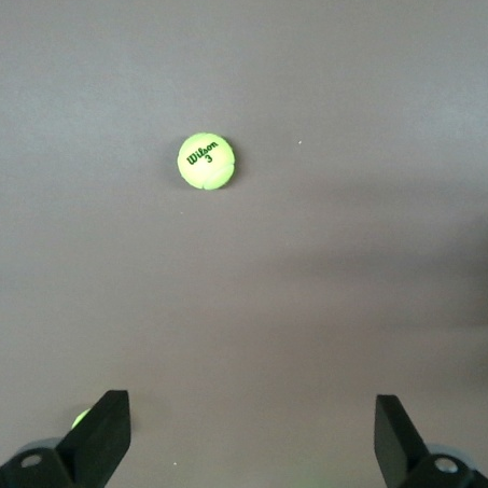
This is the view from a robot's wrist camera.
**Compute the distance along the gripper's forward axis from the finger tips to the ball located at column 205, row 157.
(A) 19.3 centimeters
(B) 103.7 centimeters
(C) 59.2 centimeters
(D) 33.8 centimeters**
(D)

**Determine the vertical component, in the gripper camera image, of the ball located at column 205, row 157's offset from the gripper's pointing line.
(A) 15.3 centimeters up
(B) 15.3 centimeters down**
(A)

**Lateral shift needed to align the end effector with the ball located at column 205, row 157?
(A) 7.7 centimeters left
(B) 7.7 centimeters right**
(A)

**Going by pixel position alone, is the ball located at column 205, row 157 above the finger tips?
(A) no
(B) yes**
(B)

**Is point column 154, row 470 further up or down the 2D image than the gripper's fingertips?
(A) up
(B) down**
(B)

